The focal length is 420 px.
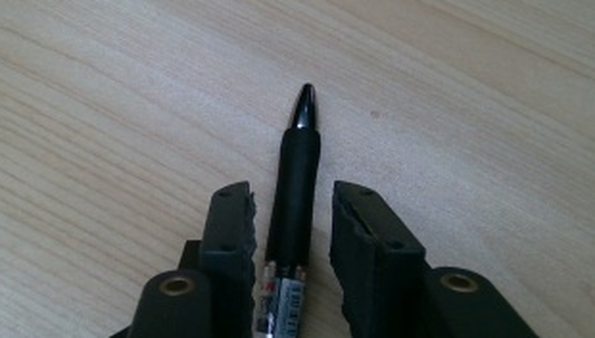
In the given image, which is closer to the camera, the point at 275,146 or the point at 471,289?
the point at 471,289

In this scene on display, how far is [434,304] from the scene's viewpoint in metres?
0.07

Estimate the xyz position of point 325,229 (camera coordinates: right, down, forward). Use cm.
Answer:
(0.7, 1.5, 10.6)

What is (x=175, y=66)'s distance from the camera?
13.2 cm

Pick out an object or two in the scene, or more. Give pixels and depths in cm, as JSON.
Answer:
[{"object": "pen", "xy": [294, 208], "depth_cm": 9.6}]

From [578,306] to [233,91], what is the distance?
11.7cm

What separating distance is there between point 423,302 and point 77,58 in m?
0.12

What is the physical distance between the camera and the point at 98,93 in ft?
0.42

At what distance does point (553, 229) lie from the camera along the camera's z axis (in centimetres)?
12.8

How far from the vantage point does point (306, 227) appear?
0.316 feet

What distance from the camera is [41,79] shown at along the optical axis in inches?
4.96

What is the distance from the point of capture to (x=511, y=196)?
0.13m

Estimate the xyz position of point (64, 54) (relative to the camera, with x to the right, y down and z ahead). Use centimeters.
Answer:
(-7.6, -3.7, 13.0)

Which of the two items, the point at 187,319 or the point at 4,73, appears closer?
the point at 187,319

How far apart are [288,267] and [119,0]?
10.8cm

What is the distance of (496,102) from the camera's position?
0.14 metres

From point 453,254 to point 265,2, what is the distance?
0.10 meters

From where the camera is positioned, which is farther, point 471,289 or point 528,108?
point 528,108
